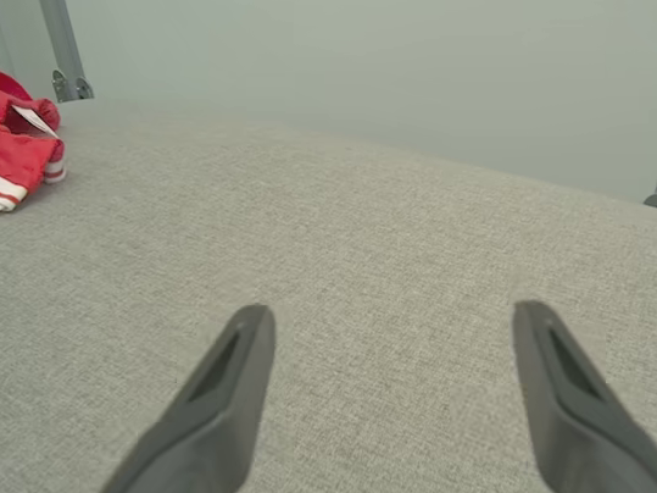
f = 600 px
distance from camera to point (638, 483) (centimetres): 6.7
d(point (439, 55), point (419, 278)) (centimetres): 51.5
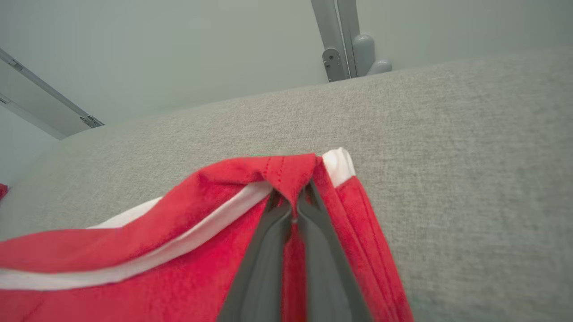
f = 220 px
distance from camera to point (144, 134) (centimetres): 25.6
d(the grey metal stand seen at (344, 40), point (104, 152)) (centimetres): 44.4
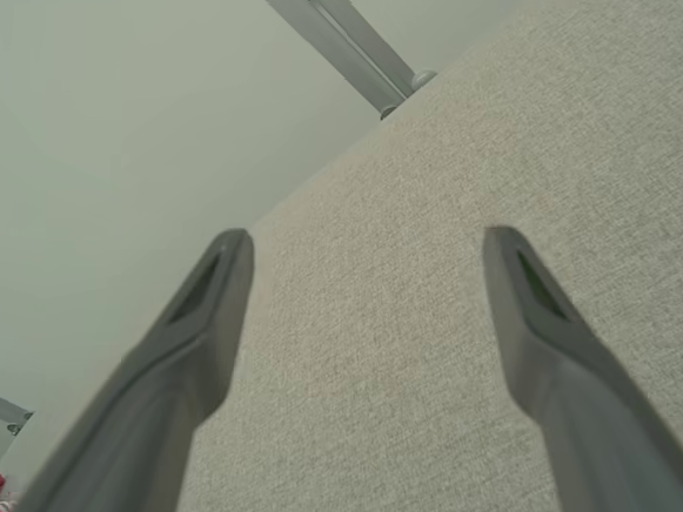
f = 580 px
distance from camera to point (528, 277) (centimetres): 9.4
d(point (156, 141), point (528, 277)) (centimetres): 80.8
